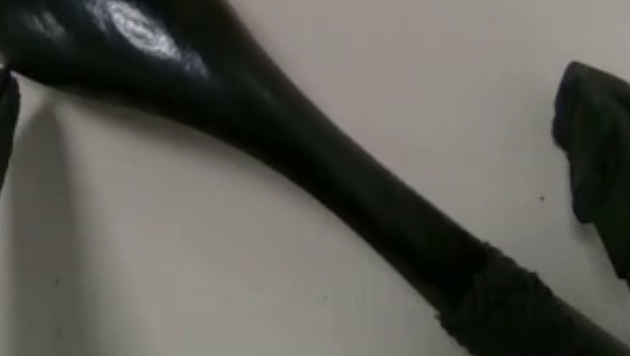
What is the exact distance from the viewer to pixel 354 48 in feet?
0.41

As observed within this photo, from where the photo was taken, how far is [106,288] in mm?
119

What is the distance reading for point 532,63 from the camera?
0.419 feet

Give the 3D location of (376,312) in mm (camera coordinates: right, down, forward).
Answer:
(9, 22, 120)

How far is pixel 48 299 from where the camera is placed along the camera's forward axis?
0.12 meters

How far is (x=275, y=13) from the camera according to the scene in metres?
0.13

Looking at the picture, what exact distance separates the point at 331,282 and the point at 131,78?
4.8 centimetres

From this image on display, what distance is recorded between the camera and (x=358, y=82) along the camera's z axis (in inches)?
4.95

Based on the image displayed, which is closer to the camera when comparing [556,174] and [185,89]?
[185,89]

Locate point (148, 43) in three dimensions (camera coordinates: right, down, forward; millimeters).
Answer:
(-25, -20, 100)

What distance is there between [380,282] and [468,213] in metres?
0.02

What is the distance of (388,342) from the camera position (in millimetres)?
120

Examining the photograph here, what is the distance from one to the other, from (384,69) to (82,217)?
0.197ft

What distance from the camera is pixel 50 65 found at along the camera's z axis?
0.10 m

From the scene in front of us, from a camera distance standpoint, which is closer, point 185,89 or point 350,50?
point 185,89

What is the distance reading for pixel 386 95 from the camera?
12.5 cm

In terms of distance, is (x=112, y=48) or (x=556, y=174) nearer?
(x=112, y=48)

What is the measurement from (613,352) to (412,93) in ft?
0.17

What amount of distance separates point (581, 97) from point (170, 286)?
73 millimetres

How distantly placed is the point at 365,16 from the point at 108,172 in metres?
0.06

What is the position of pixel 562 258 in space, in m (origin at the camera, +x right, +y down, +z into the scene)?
(0.041, 0.013, 0.123)
